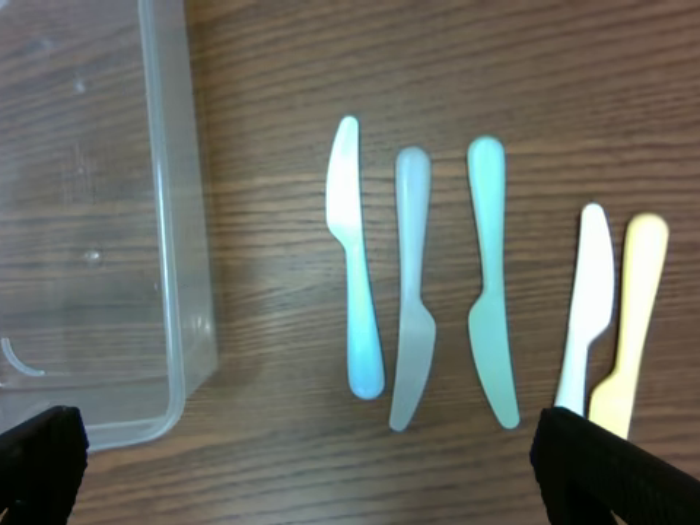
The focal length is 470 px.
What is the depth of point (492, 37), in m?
0.296
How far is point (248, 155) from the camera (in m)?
0.312
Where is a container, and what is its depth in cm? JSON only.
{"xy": [22, 95], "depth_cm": 33.5}
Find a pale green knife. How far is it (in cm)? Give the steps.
Position in the image: (486, 150)
Edge pixels: (480, 137), (496, 415)
Apparent size = √((496 - 480)² + (415 - 137)²) = 278 px
Real size ≈ 17.0 cm
Depth = focal length · real size / apparent size = 470 · 17.0 / 278 = 28.7 cm
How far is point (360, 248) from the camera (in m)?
0.299
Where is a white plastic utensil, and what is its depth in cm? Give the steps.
Position in the image: (592, 289)
Edge pixels: (571, 306), (611, 312)
Apparent size = √((611 - 571)² + (312 - 306)²) = 40 px
Real size ≈ 2.3 cm
Depth = focal length · real size / apparent size = 470 · 2.3 / 40 = 27.0 cm
